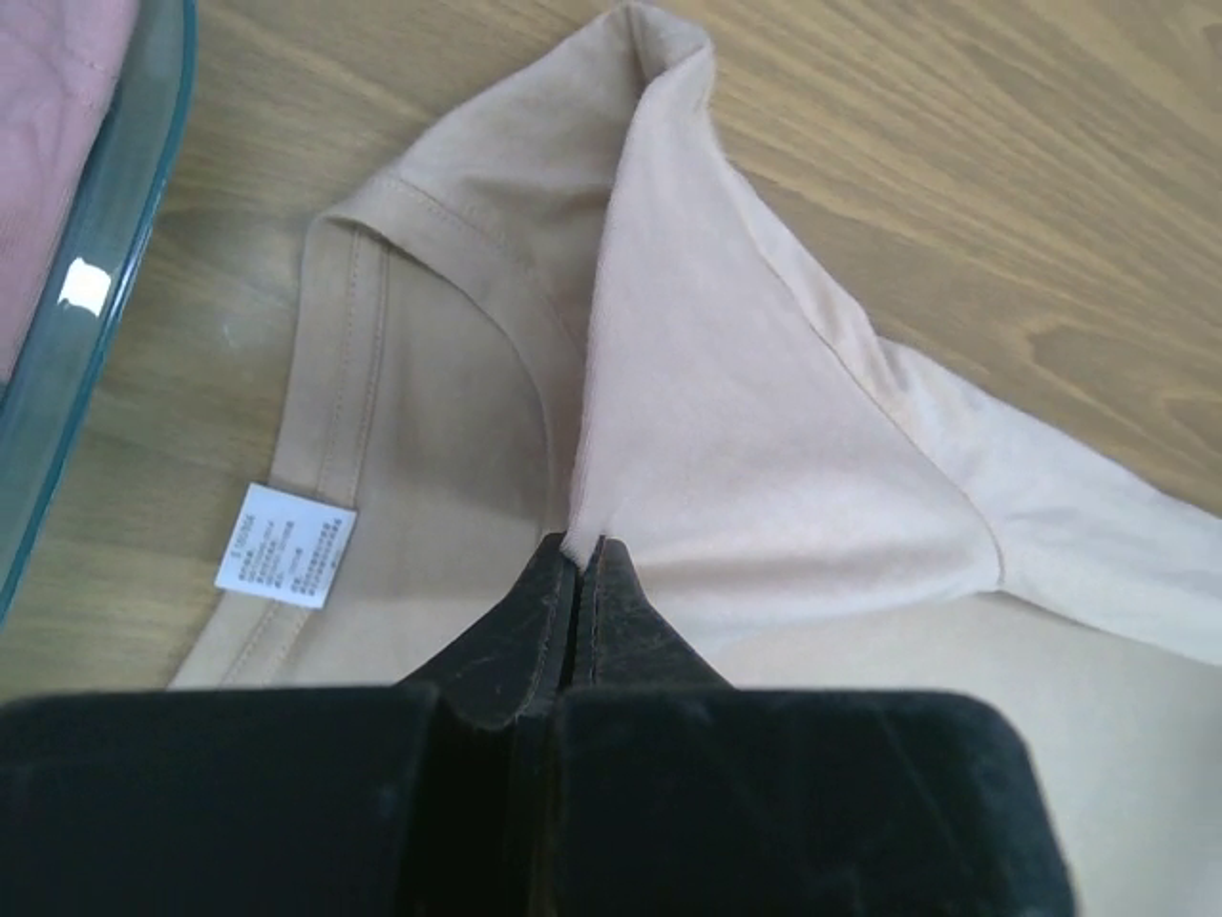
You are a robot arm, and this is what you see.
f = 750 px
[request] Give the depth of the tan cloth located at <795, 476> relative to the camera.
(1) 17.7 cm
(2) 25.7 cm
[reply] 2
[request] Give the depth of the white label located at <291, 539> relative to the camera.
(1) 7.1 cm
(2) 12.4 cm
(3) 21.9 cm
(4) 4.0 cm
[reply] 3
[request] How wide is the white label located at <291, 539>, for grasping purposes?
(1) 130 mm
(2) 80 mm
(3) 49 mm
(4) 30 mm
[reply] 4
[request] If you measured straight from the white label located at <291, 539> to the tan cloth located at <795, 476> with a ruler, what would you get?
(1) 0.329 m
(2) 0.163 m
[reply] 2
